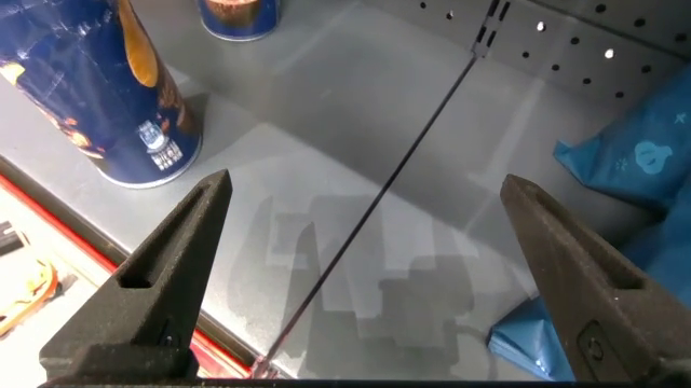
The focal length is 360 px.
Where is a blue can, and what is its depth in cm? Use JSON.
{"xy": [80, 60], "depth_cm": 14.9}
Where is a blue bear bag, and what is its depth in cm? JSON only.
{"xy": [629, 163], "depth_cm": 23.0}
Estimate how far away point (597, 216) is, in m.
0.252
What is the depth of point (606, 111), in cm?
29.2
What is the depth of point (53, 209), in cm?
22.8
